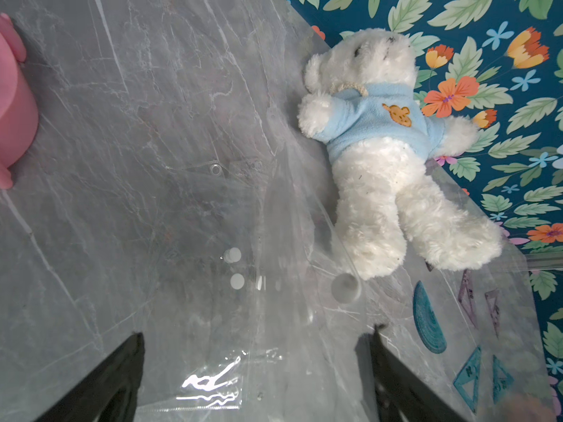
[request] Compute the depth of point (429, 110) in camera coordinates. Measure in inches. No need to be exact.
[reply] About 20 in.
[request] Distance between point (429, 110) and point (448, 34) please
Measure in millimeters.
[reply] About 125 mm.
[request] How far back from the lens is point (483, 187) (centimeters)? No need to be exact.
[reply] About 62 cm.
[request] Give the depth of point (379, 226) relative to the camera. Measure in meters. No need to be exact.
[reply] About 0.23 m.
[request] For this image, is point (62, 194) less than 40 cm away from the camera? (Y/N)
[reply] Y.
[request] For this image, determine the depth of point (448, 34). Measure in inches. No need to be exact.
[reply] About 16 in.
